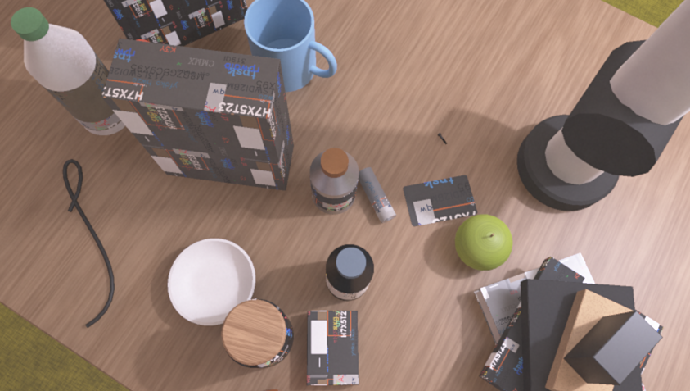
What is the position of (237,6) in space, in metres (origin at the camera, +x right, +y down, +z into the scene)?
(-0.145, -0.255, 0.732)

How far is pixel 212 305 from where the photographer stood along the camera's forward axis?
63.8cm

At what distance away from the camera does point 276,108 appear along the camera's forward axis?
52.2 cm

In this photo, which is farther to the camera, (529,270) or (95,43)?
(95,43)

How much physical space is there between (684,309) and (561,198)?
7.89 inches

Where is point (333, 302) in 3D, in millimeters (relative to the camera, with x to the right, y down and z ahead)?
(-14, 127, 647)

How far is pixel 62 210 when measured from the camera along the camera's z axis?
0.671m

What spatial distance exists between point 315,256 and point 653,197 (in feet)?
1.451

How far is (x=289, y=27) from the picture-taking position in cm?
72.4

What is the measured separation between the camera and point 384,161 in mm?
703

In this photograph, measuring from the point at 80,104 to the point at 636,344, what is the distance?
2.063ft

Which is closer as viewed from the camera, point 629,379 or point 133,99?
point 133,99

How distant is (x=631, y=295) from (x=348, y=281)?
1.010ft

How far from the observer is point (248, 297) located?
2.044 ft

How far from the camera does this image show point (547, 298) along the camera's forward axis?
0.581 meters

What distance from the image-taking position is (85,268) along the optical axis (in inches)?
25.61

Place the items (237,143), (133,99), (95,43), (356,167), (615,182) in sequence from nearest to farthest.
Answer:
(133,99) → (237,143) → (356,167) → (615,182) → (95,43)
